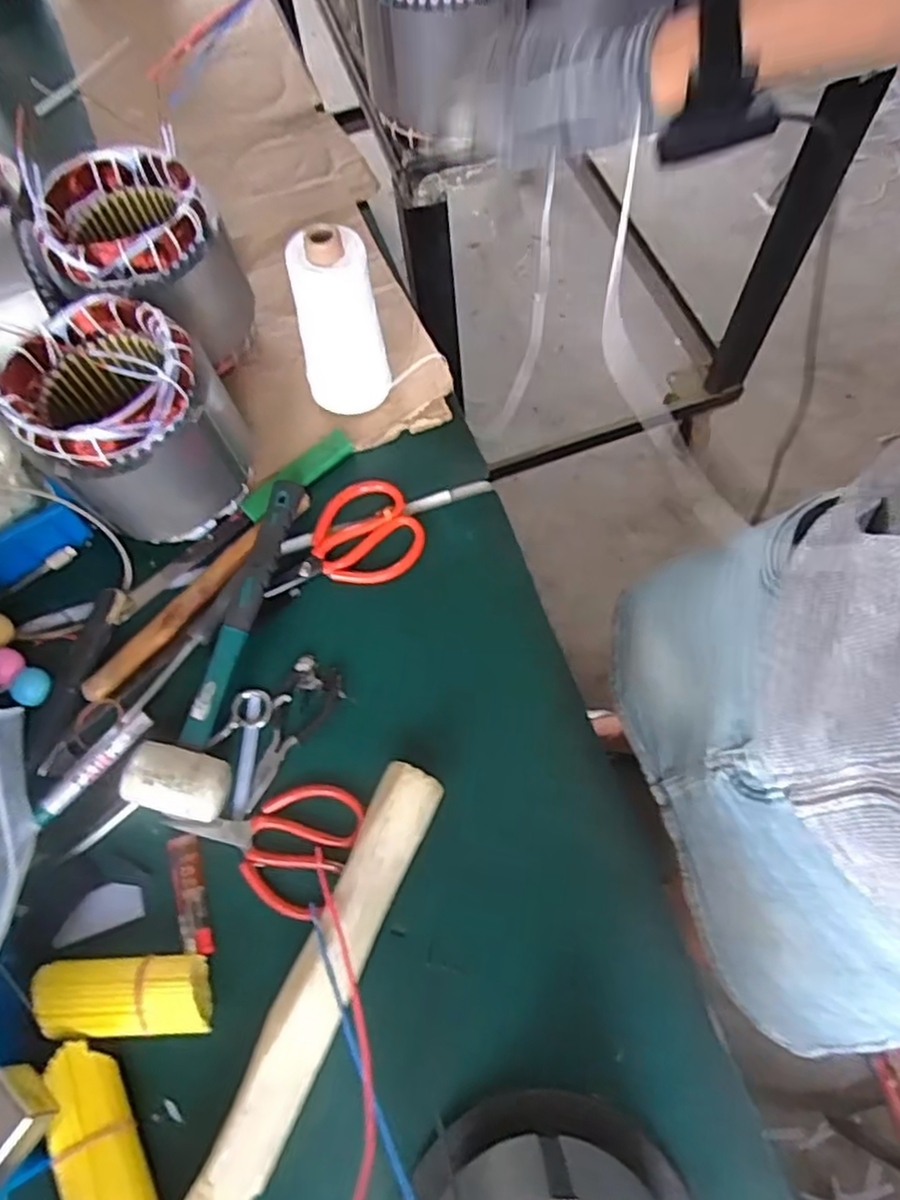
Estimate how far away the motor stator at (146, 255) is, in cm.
65.9
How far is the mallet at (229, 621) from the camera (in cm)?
58.1
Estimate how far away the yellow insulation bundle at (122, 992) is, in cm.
49.4
